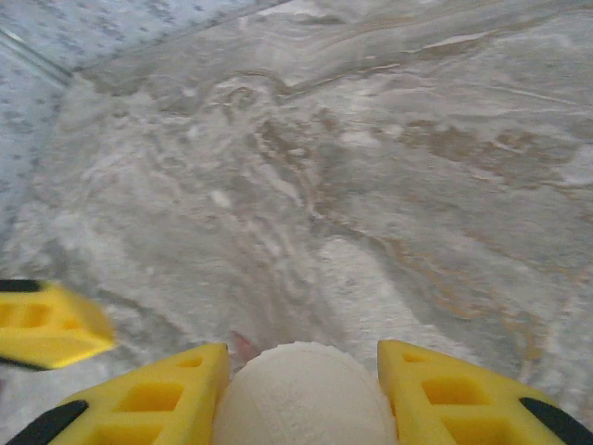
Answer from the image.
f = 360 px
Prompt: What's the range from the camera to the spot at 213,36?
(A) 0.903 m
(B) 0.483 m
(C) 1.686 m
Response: B

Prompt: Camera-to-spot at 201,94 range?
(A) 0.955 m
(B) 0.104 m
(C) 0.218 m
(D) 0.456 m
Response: D

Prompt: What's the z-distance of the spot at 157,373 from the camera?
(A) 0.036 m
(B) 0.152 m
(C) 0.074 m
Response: C

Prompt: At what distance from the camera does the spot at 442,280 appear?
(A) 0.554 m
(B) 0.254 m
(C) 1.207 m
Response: B

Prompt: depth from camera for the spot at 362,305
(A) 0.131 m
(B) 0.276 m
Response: B

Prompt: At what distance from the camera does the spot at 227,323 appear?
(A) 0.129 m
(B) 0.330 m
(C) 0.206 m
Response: B

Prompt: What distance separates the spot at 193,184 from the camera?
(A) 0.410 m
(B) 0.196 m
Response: A

